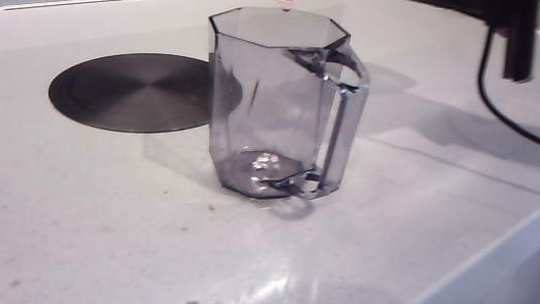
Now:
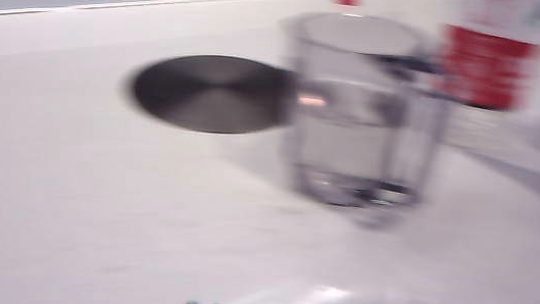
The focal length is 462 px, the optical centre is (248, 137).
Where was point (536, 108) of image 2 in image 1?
[461, 95]
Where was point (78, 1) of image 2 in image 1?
[7, 1]
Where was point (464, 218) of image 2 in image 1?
[385, 205]
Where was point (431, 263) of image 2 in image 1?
[349, 250]
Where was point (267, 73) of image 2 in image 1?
[203, 70]
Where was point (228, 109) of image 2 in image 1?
[158, 107]
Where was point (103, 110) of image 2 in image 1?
[26, 113]
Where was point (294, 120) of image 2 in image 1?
[215, 116]
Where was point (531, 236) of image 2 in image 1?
[447, 218]
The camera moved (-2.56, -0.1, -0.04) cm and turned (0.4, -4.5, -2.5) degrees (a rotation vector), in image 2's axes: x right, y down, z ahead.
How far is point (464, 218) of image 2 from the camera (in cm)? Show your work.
Same point in image 1: (385, 205)
Lens distortion: small
Corrected for the turn = (385, 205) rotated by (-0.4, 4.5, 2.5) degrees = (422, 217)
Shift in x = 422 - 464 = -42 px
Pixels from centre = 422 - 248 = 174 px
Depth = (focal length · move right - pixels from centre · move ahead) / shift = (462 · (-2.56) - 174 · (-0.04)) / (-42) = (-1182.72 - (-6.96)) / (-42) = -1175.76 / (-42) = 28.0 cm
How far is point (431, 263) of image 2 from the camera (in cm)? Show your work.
Same point in image 1: (349, 250)
Lens distortion: small
Corrected for the turn = (349, 250) rotated by (-0.4, 4.5, 2.5) degrees = (383, 261)
Shift in x = 383 - 431 = -48 px
Pixels from centre = 383 - 248 = 135 px
Depth = (focal length · move right - pixels from centre · move ahead) / shift = (462 · (-2.56) - 135 · (-0.04)) / (-48) = (-1182.72 - (-5.4)) / (-48) = -1177.32 / (-48) = 24.5 cm
